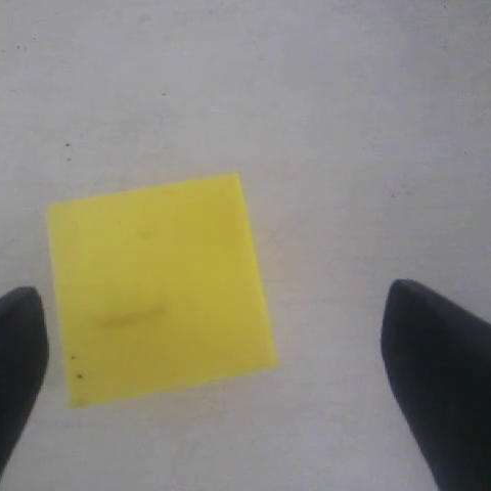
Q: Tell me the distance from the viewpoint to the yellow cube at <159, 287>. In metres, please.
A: about 0.152m
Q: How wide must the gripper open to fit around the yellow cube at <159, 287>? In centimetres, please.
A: about 6.2cm
